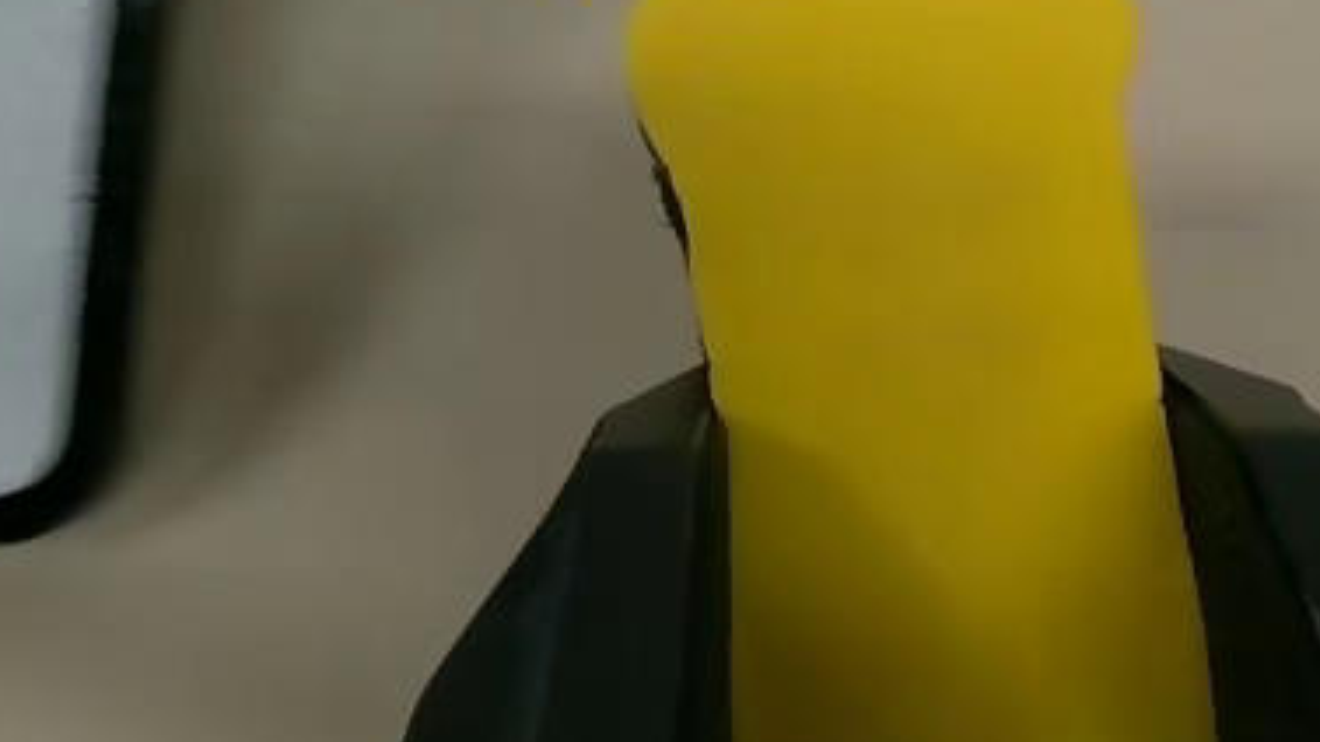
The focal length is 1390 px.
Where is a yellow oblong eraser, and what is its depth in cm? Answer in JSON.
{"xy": [891, 127], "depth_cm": 9.2}
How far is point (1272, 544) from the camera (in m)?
0.072
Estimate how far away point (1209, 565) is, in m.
0.082
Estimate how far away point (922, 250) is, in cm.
9.0
